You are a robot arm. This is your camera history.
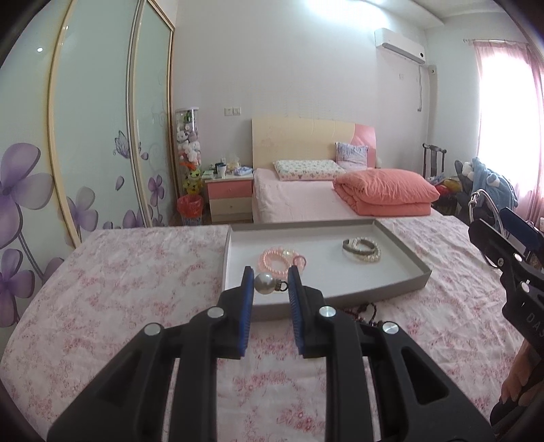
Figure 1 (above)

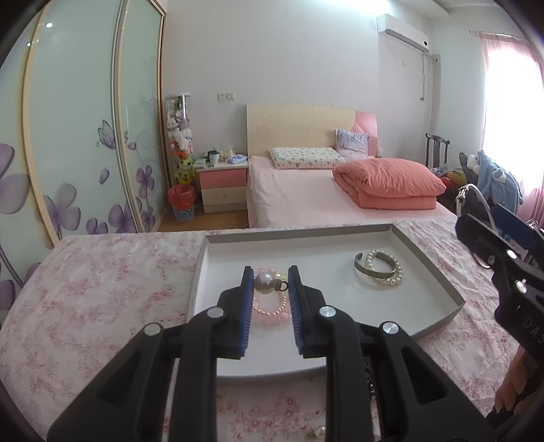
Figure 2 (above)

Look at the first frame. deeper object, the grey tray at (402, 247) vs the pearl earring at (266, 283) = The grey tray
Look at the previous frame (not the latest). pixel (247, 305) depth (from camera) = 8.1 cm
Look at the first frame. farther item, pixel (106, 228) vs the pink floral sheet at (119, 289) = Pixel (106, 228)
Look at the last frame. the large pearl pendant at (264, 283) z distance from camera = 11.6 cm
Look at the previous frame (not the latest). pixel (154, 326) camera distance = 6.0 cm
